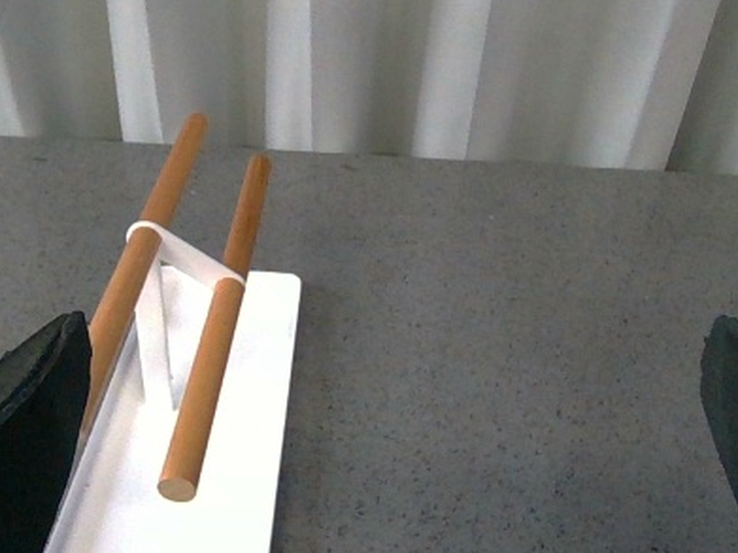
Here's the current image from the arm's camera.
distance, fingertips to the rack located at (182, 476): 205mm
